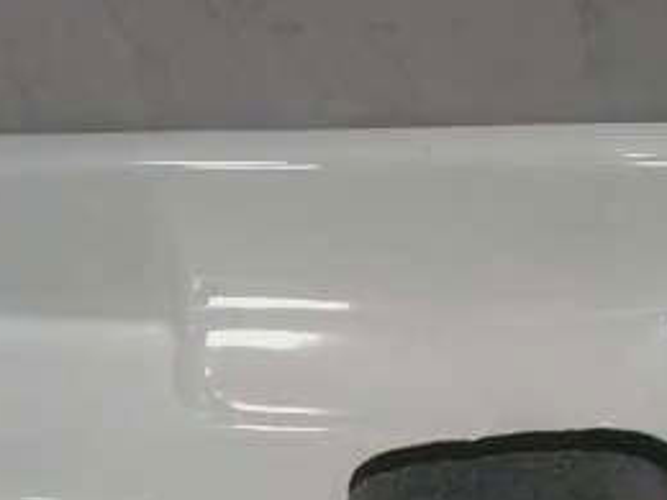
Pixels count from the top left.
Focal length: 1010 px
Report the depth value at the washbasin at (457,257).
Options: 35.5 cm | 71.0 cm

35.5 cm

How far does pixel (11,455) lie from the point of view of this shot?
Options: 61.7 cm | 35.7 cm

35.7 cm

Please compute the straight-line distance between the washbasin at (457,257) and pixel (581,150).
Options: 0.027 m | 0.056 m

0.056 m

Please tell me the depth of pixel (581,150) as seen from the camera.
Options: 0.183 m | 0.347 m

0.347 m

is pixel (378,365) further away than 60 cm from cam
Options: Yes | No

No

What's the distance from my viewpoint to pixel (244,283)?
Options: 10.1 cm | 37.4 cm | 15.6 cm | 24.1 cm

37.4 cm

